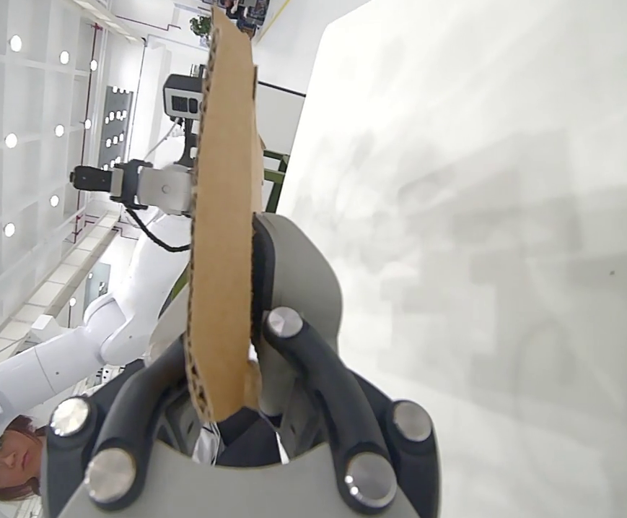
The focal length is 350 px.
> How far away does pixel (522,412) sit from the point where this was shot (metres)? Reply in plain English.
Roughly 0.189 meters.
> what is distance of pixel (378,118) to the camera
(Unit: metres) Reply in plain English.
Close to 0.365 meters.
> How far is pixel (452,46) from me, looking through this camera (metres)? Reply in plain English.
Somewhere near 0.271 meters.
